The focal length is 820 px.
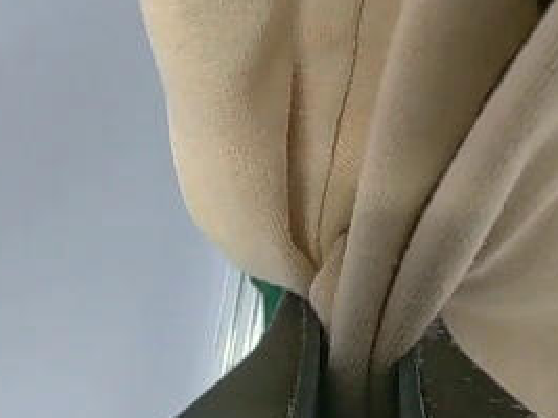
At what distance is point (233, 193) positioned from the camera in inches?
4.73

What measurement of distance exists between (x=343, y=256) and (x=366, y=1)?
3.5cm

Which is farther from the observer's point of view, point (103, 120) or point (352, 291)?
point (103, 120)

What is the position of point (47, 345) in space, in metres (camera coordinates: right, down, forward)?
(-0.122, 0.073, 0.452)

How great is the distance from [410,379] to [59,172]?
37.3cm

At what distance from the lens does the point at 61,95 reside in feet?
1.443

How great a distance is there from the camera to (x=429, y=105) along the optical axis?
4.43 inches

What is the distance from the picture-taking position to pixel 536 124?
11.5cm

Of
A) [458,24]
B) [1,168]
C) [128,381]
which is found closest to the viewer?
[458,24]

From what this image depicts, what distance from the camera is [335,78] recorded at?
0.115 metres

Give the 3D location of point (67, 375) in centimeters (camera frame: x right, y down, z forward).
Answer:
(-11.4, 9.1, 46.5)

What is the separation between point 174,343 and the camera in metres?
0.520

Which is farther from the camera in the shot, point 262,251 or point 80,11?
point 80,11

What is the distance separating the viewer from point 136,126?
479 millimetres

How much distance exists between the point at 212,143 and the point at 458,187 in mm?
35

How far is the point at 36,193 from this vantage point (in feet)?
1.432

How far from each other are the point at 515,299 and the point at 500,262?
11 millimetres

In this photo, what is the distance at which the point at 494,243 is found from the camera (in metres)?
0.133

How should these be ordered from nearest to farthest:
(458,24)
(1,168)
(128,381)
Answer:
(458,24)
(1,168)
(128,381)

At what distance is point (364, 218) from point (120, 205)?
379 millimetres

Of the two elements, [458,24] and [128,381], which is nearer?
[458,24]

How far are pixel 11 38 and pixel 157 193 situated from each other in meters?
0.125

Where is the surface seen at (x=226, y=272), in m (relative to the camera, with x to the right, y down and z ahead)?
(-0.032, 0.041, 0.536)
